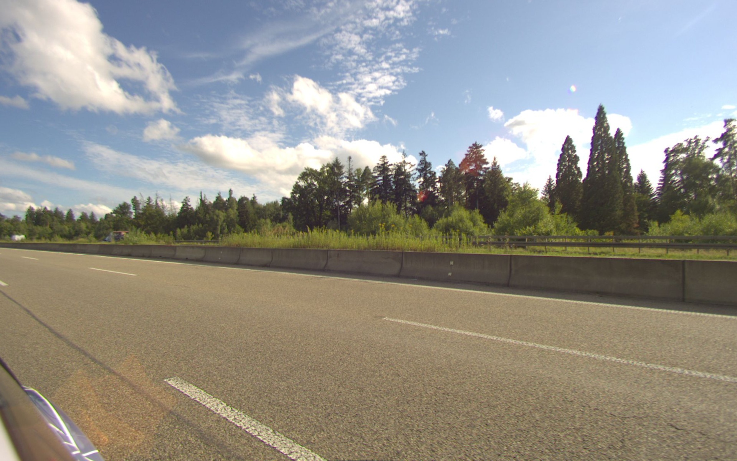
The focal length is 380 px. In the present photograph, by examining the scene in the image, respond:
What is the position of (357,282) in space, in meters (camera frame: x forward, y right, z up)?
(11.31, -0.16, -1.54)

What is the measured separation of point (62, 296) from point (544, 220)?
123ft

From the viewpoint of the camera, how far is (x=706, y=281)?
752 cm

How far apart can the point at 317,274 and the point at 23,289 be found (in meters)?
8.71

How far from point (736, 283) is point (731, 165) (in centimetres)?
9360

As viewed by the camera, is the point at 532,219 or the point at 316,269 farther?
the point at 532,219

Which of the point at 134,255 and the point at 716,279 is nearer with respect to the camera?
the point at 716,279

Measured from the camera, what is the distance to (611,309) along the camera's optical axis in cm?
705

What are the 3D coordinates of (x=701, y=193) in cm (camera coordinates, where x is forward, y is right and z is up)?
(7845, 6937, 711)

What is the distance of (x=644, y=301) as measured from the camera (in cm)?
769

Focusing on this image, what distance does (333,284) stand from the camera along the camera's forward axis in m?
11.0

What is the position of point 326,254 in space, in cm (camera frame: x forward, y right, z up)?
(1473, -140, -94)

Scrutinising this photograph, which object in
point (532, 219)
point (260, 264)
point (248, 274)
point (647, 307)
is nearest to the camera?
point (647, 307)

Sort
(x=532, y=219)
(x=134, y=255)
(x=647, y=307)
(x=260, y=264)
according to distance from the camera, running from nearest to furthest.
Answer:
(x=647, y=307) < (x=260, y=264) < (x=134, y=255) < (x=532, y=219)

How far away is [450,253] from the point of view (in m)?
12.1

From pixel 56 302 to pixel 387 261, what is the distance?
880 cm

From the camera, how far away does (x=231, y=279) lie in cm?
1279

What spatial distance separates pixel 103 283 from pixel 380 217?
108 ft

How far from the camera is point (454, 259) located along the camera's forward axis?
11.1 m

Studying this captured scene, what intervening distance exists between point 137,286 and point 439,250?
9179 mm

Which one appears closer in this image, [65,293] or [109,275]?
[65,293]

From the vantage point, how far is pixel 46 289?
1100 cm

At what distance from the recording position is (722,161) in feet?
245
